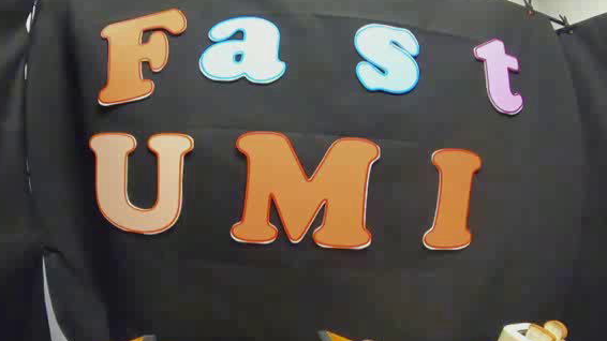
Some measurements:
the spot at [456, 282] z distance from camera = 873 millimeters
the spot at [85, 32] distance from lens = 863 millimeters
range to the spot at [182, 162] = 851 millimeters
